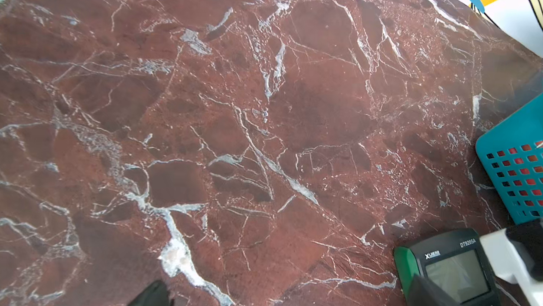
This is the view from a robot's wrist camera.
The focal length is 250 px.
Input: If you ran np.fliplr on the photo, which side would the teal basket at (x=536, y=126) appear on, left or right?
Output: left
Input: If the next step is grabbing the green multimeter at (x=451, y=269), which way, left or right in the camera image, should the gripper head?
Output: right
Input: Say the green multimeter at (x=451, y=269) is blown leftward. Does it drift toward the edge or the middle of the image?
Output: the middle
